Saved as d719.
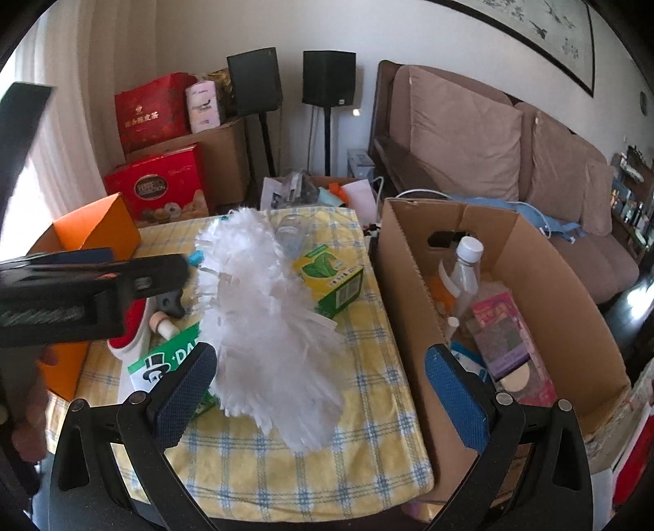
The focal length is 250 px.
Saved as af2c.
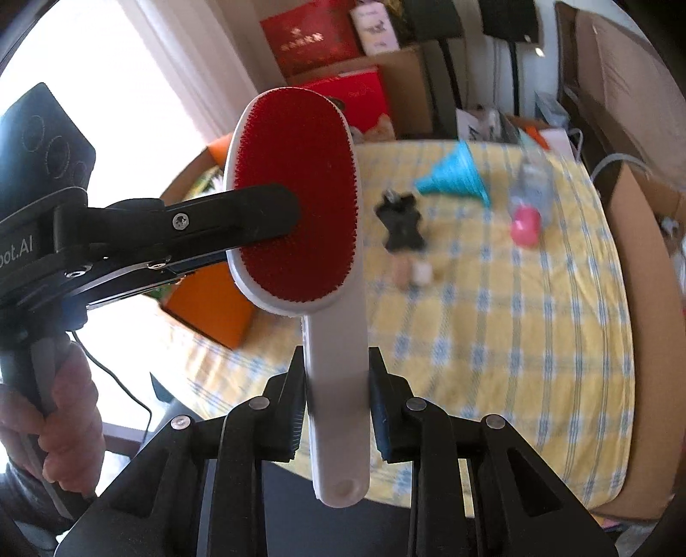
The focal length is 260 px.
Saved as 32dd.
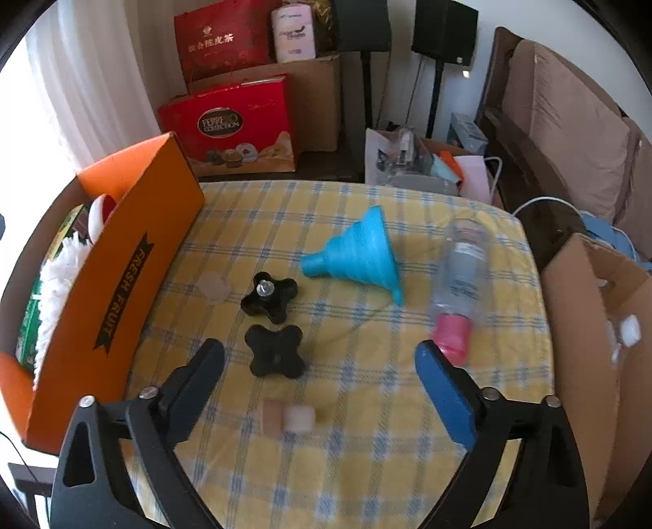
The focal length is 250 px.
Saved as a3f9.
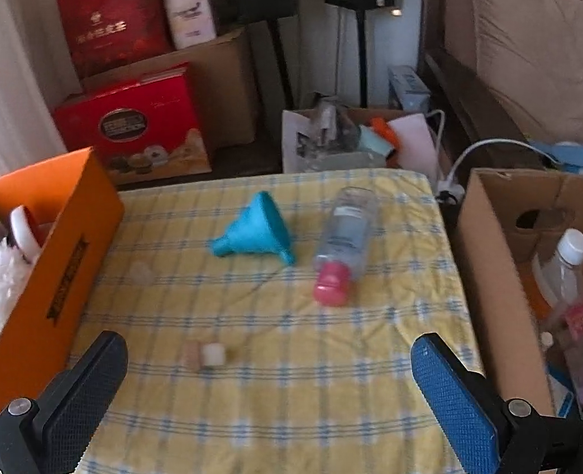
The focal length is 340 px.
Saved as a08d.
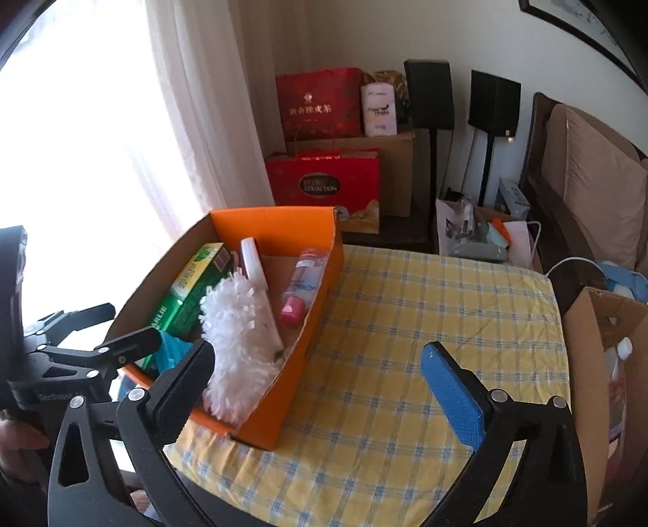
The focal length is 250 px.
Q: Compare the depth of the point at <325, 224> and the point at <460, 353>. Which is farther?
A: The point at <325, 224>
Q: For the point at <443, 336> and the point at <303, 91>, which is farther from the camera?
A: The point at <303, 91>
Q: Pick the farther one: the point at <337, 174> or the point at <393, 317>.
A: The point at <337, 174>
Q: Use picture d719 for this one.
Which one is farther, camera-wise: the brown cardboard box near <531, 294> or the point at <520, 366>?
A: The brown cardboard box near <531, 294>
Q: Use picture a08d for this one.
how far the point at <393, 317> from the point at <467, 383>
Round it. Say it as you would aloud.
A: Twenty-five centimetres
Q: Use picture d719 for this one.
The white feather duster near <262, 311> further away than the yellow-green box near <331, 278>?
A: Nope
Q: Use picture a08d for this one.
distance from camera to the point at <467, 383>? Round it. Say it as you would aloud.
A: Seven centimetres
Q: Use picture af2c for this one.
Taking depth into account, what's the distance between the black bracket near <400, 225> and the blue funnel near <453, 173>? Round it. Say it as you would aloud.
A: Eight centimetres
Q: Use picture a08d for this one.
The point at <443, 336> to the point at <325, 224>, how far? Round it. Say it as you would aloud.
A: Twenty-two centimetres
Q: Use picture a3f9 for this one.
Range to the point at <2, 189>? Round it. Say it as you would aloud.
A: Thirty-six centimetres
